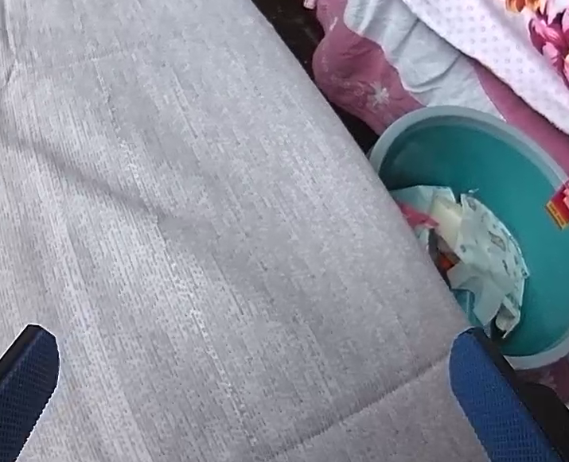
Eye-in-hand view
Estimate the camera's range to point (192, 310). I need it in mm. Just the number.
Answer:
223
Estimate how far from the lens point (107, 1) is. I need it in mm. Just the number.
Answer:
313
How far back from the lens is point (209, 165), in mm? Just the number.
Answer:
265
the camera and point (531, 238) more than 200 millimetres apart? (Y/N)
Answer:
Y.
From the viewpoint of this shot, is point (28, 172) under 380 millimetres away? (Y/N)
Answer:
Y.
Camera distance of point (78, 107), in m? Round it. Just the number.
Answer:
0.26
